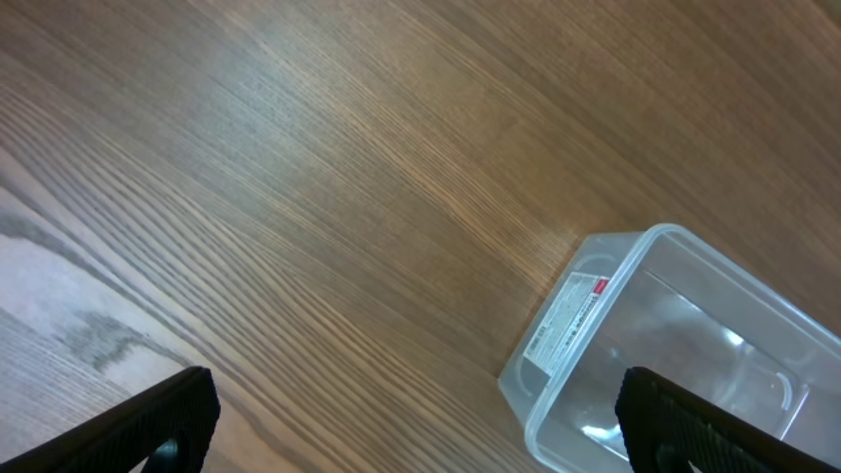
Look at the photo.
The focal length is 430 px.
Is the gripper going to be short of the container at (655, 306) even after moving 5 inches in the direction it points? True or false?
Answer:
true
Which way should I jog the tool to line it up with the container, left or right?
Answer:
I'd say right.
